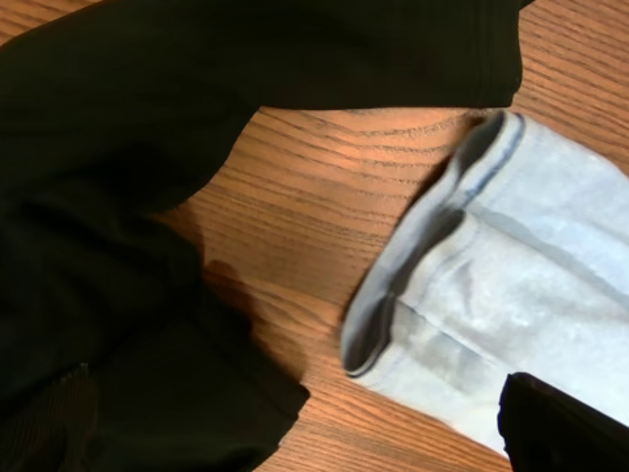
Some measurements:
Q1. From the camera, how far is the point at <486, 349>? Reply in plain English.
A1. Maybe 22.3 cm.

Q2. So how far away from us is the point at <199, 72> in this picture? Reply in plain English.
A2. 18.1 cm.

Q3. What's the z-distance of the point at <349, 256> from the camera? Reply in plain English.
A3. Roughly 22.7 cm.

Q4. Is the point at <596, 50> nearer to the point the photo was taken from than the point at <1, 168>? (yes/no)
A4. No.

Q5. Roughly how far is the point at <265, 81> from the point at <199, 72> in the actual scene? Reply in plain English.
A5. It comes to 2.8 cm.

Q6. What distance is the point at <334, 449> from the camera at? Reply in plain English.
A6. Somewhere near 25.1 cm.

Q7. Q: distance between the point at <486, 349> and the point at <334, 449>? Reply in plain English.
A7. It's about 10.6 cm.

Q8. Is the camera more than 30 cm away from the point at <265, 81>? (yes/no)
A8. No.

